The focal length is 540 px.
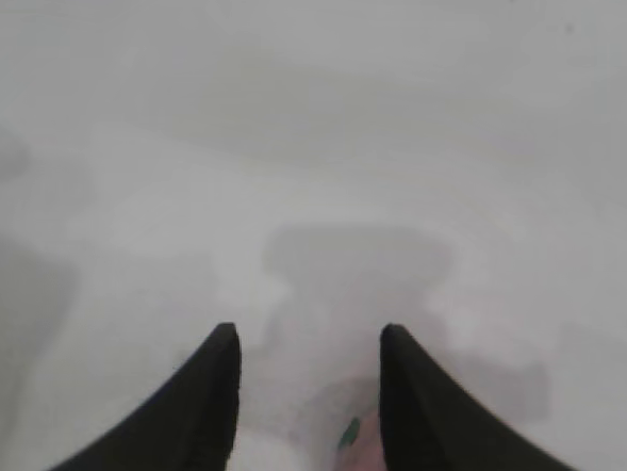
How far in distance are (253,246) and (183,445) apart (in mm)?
214

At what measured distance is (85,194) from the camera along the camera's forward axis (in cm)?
30.1

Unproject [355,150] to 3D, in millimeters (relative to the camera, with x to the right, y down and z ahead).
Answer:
(22, -45, 290)

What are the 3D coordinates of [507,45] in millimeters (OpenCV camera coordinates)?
(103, -101, 291)

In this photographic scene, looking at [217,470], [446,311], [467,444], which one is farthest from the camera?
[446,311]

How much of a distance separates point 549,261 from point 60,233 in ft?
0.84

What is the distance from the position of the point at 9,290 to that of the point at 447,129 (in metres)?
0.25

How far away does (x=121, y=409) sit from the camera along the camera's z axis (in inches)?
11.12

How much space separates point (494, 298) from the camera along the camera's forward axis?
273mm

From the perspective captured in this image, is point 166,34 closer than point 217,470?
No

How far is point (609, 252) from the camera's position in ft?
0.89

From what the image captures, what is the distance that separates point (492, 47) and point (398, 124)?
0.07 m

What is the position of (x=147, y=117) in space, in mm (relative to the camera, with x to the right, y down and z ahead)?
(-93, -66, 304)

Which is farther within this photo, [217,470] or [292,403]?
[292,403]

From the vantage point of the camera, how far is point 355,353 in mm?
275

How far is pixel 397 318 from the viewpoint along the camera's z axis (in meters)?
0.28

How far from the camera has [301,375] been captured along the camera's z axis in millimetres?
276

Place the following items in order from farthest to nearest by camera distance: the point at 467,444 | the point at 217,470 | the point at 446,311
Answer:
the point at 446,311
the point at 217,470
the point at 467,444

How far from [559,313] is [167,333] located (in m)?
0.20

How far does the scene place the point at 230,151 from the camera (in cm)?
29.6

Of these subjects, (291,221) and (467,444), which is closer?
(467,444)

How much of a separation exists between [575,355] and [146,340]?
213 mm

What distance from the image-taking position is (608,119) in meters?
0.28
